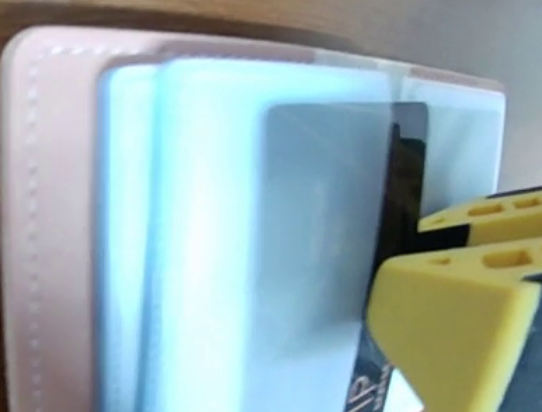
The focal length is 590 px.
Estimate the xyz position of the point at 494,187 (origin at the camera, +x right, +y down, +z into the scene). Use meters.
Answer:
(0.068, -0.006, 0.167)

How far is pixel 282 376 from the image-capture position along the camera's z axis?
0.107 m

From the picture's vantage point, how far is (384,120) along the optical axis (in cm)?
11.4

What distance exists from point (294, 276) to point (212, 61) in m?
0.040

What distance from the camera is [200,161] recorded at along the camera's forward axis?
0.271 ft

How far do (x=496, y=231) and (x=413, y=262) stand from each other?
0.030 metres

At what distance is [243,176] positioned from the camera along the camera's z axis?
8.9 cm

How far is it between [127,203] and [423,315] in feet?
0.186

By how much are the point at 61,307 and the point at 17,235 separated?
0.013m

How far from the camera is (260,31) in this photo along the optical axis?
101mm

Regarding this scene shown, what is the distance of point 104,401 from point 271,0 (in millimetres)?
73

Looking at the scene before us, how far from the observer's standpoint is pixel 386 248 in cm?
12.4

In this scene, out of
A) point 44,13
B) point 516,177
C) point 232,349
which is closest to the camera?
point 44,13

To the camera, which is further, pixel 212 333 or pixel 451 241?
pixel 451 241

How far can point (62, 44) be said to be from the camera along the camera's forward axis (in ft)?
0.232

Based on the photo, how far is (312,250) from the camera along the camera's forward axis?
0.104 metres

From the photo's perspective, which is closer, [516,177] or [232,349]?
[232,349]

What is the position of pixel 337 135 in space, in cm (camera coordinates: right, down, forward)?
(1.2, -1.2, 10.4)

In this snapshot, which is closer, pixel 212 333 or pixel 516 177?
pixel 212 333

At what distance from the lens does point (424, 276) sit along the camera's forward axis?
10.3 cm

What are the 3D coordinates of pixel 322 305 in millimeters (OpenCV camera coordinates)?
(10, 18, 110)

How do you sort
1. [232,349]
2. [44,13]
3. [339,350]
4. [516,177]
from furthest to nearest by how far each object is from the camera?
[516,177]
[339,350]
[232,349]
[44,13]
